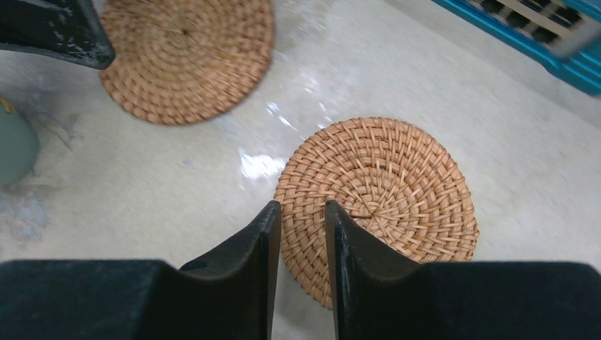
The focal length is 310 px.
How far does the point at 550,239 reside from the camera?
14.8 cm

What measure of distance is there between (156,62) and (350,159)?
4.80 inches

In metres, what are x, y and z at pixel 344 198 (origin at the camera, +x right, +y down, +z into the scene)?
(0.019, 0.012, 0.153)

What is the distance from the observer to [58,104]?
0.182 meters

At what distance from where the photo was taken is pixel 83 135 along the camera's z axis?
0.178 m

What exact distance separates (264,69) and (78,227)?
0.137m

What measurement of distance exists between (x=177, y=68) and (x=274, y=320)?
0.146m

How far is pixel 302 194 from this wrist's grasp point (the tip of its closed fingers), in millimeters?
8

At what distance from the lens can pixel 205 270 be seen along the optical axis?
0.228ft

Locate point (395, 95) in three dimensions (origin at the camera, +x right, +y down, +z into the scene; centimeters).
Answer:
(4.7, -4.2, 16.3)

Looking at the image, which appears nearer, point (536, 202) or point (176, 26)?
point (536, 202)

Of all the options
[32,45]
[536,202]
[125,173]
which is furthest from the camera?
[125,173]

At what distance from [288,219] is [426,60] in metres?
0.112

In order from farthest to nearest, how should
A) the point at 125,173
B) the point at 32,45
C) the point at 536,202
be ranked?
the point at 125,173 > the point at 536,202 > the point at 32,45

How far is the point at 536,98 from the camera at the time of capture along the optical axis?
15.6 centimetres

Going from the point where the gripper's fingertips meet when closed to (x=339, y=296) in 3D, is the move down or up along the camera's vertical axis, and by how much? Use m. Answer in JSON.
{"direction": "down", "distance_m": 0.020}

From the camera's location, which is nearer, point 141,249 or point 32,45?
point 32,45

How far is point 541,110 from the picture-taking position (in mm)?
155

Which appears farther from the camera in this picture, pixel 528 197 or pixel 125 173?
pixel 125 173

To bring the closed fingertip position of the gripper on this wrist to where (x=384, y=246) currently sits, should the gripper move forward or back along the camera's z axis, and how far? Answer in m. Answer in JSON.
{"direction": "back", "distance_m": 0.060}

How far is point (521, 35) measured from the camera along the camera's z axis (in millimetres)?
153

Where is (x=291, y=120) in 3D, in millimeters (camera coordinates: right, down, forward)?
(-8, -30, 167)

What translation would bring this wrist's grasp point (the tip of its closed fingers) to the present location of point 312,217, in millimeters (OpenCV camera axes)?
(5, 6, 4)

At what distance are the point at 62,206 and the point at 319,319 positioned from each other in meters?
0.157

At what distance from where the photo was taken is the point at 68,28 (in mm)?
130

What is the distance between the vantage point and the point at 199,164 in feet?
0.554
